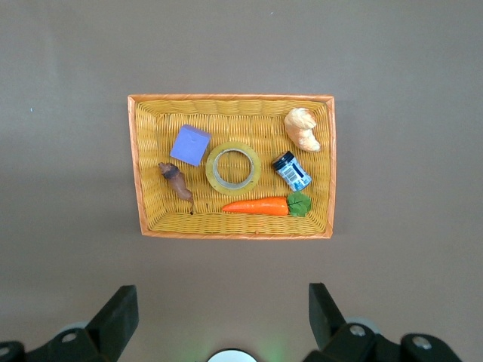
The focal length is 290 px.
### Hmm, which would you say is smaller in real life, the yellow basket at (247, 118) or the tape?
[A] the yellow basket [B] the tape
B

### If the purple block at (192, 141) marks the destination, how far should the tape at (220, 185) travel left/right, up/down and forward/back as the camera sees it?
[A] 53 millimeters right / 85 millimeters down / 34 millimeters back [B] 53 millimeters right / 85 millimeters up / 34 millimeters back [C] 53 millimeters left / 85 millimeters down / 34 millimeters back [D] 53 millimeters left / 85 millimeters up / 34 millimeters back
D

### From the yellow basket at (247, 118) to the tape at (220, 185): what is the 3D move in camera-relative left/right, up/down and forward/back?
[A] 54 millimeters left / 139 millimeters up / 14 millimeters back [B] 54 millimeters right / 139 millimeters up / 14 millimeters back [C] 54 millimeters left / 139 millimeters down / 14 millimeters back [D] 54 millimeters right / 139 millimeters down / 14 millimeters back
C

### Please say whether the purple block at (192, 141) is narrow enough for gripper fingers that open to 40 millimeters.
[A] Yes [B] No
B

